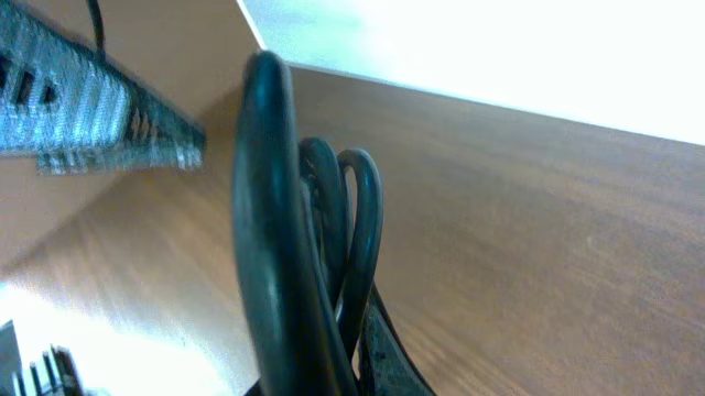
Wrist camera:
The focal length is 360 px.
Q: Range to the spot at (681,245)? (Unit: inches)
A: 14.8 inches
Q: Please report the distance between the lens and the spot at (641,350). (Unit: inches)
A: 13.0 inches
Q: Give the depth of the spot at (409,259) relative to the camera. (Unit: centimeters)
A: 47.2 centimeters
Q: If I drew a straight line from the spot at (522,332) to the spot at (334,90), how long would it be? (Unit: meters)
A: 0.620 meters
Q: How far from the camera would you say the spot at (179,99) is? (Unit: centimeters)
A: 89.9 centimeters
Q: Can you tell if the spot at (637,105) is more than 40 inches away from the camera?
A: nope
